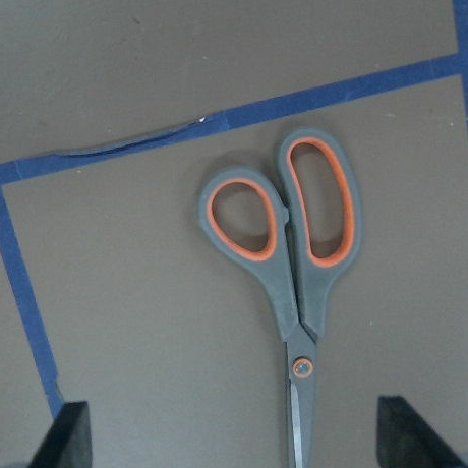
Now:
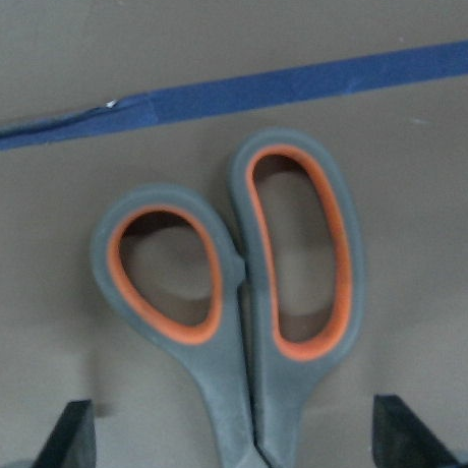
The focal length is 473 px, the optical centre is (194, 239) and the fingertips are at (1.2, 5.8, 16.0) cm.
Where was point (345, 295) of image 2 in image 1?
[350, 226]
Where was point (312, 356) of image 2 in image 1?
[333, 264]
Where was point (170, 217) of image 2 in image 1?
[242, 185]
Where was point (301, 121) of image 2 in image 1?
[318, 121]
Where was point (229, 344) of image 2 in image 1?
[281, 260]
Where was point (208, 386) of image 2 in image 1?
[269, 286]
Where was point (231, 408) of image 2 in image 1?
[284, 298]
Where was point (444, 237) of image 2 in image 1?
[409, 186]
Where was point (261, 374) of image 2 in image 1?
[301, 277]
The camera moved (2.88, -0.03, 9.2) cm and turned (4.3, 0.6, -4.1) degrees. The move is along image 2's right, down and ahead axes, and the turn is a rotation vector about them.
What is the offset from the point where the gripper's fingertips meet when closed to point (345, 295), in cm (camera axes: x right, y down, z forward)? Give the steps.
Same point in image 1: (350, 226)
Lens distortion: small
With the camera's turn undone = (350, 226) rotated by (-4.3, -0.6, 4.1) degrees = (344, 272)
Disparity in y = 272 - 295 = -23 px
Pixels from centre = 272 - 239 = 33 px
Depth = (focal length * move down - pixels from centre * move ahead) / disparity = (473 * (-0.03) - 33 * 9.2) / (-23) = (-14.19 - 303.6) / (-23) = -317.79 / (-23) = 13.8 cm
Right of the camera = (x - centre x) * depth / focal length = (345 - 194) * 13.8 / 473 = 4.4 cm
Down from the camera = (y - centre y) * depth / focal length = (295 - 239) * 13.8 / 473 = 1.6 cm
Offset = (right, down, depth) - fingertips = (4.4, 1.6, 13.8) - (1.2, 5.8, 16.0) = (3.2, -4.2, -2.2) cm
Would closing now pinch that exact spot? no
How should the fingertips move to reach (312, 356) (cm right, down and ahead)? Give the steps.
Same point in image 1: (333, 264)
Lens distortion: small
With the camera's turn undone = (333, 264) rotated by (-4.3, -0.6, 4.1) degrees = (325, 309)
Disparity in y = 309 - 356 = -47 px
Pixels from centre = 309 - 239 = 70 px
Depth = (focal length * move down - pixels from centre * move ahead) / disparity = (473 * (-0.03) - 70 * 9.2) / (-47) = (-14.19 - 644) / (-47) = -658.19 / (-47) = 14.0 cm
Right of the camera = (x - centre x) * depth / focal length = (312 - 194) * 14.0 / 473 = 3.5 cm
Down from the camera = (y - centre y) * depth / focal length = (356 - 239) * 14.0 / 473 = 3.5 cm
Offset = (right, down, depth) - fingertips = (3.5, 3.5, 14.0) - (1.2, 5.8, 16.0) = (2.3, -2.3, -2.0) cm
Would closing now pinch that exact spot? no
